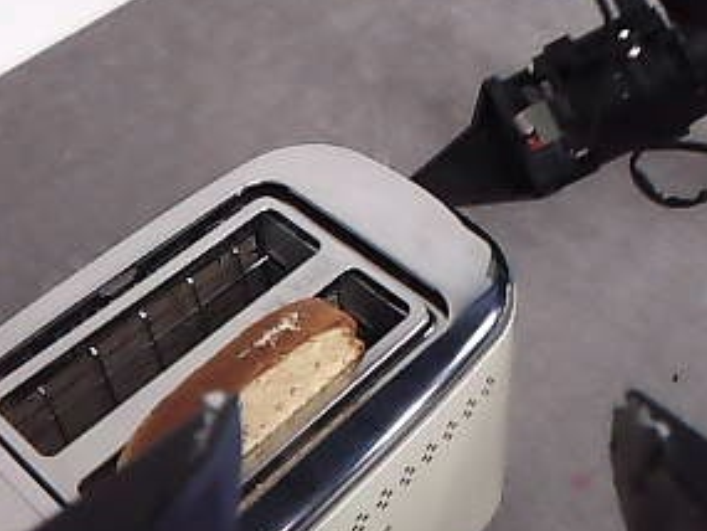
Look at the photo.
Query: Is the toaster @ (365, 477) or the spot at (167, 35) the nearer one?
Result: The toaster @ (365, 477)
Query: Okay, the spot at (291, 408) versus the spot at (239, 246): which one's closer to the camera?
Result: The spot at (291, 408)
Query: Can you tell me which is farther away, the spot at (249, 410) or the spot at (254, 147)?
Result: The spot at (254, 147)
Query: What is the depth value of the spot at (241, 48) (centimeters)?
Result: 88.3 cm
Query: Please verify whether the lens is less than 40 cm from the spot at (73, 375).
Result: No
Query: Kindly provide the distance between the toaster @ (365, 477) and the spot at (291, 408). [centimeters]
Result: 3.9 cm
